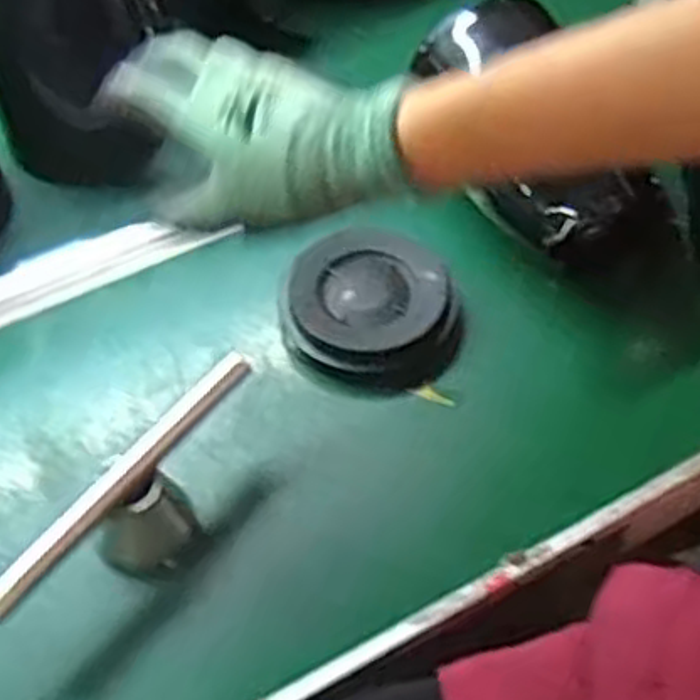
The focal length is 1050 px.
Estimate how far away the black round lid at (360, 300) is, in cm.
73.0
